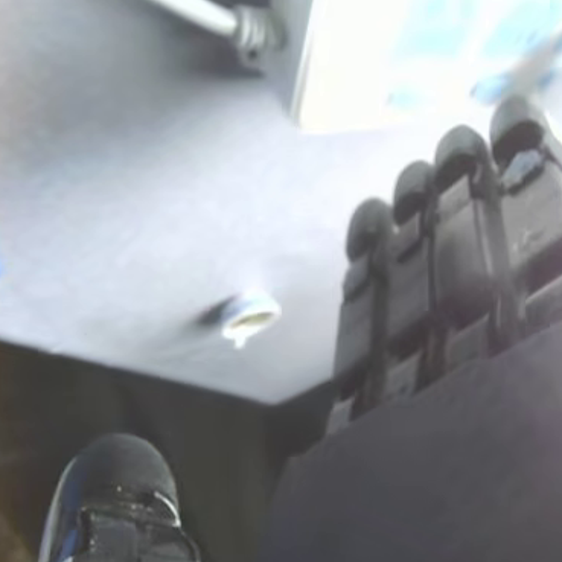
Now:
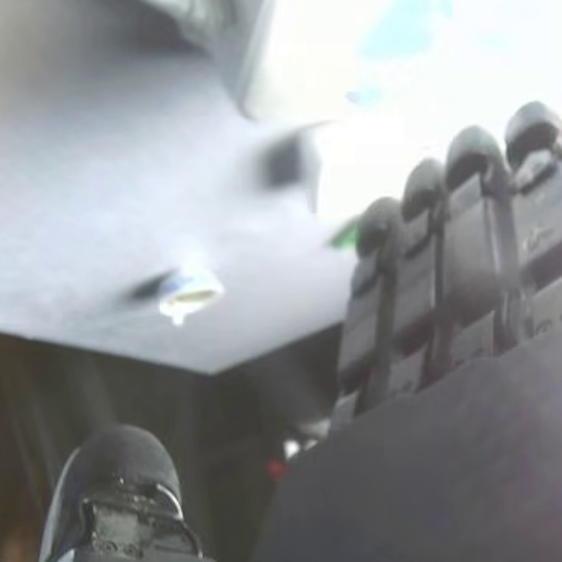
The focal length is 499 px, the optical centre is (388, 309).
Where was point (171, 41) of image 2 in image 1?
[222, 74]
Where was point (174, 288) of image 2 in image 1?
[236, 312]
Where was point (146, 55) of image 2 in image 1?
[203, 89]
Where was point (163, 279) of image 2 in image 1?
[226, 305]
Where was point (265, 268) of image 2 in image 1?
[318, 291]
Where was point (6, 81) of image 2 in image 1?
[89, 120]
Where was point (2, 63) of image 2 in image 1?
[85, 104]
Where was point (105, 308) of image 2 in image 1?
[175, 335]
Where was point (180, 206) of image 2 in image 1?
[237, 230]
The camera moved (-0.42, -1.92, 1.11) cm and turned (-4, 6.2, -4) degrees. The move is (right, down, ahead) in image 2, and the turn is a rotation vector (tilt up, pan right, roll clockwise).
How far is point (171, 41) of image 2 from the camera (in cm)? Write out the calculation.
Same point in image 1: (222, 74)
Lens distortion: small
Corrected for the turn = (222, 74) rotated by (4, -6.2, 4) degrees = (172, 5)
Disparity in y = 5 − 41 = -36 px
Pixels from centre = 5 − 309 = -304 px
Depth = (focal length × move down − pixels from centre × move ahead) / disparity = (499 × (-1.92) − (-304) × 1.11) / (-36) = (-958.08 − (-337.44)) / (-36) = -620.64 / (-36) = 17.2 cm
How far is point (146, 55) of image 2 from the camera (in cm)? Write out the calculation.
Same point in image 1: (203, 89)
Lens distortion: small
Corrected for the turn = (203, 89) rotated by (4, -6.2, 4) degrees = (149, 19)
Disparity in y = 19 − 55 = -36 px
Pixels from centre = 19 − 309 = -290 px
Depth = (focal length × move down − pixels from centre × move ahead) / disparity = (499 × (-1.92) − (-290) × 1.11) / (-36) = (-958.08 − (-321.9)) / (-36) = -636.18 / (-36) = 17.7 cm
